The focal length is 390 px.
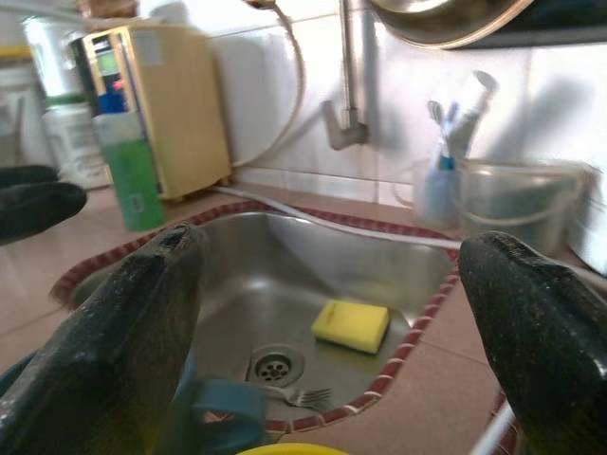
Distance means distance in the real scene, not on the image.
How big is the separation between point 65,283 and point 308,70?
45.2 cm

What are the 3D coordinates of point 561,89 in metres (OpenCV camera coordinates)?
(0.283, -0.144, 0.413)

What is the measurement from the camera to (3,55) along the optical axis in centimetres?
79.0

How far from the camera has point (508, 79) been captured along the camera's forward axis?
1.437 feet

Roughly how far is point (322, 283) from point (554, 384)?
55.9 cm

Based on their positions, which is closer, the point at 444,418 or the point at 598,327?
the point at 598,327

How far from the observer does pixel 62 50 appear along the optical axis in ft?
2.44

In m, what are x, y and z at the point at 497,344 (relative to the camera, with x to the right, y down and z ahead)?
(0.042, 0.027, 0.081)

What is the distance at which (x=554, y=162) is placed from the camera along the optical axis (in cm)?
43.3

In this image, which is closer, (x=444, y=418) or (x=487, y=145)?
(x=444, y=418)

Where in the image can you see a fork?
[303, 396]

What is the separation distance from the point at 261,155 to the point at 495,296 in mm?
664

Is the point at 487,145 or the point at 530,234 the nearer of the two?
the point at 530,234

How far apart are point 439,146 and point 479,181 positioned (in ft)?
0.24

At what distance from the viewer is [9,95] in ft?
2.60

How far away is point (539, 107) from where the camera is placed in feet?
1.41

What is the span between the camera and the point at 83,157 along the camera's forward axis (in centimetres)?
81.2

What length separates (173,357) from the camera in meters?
0.07
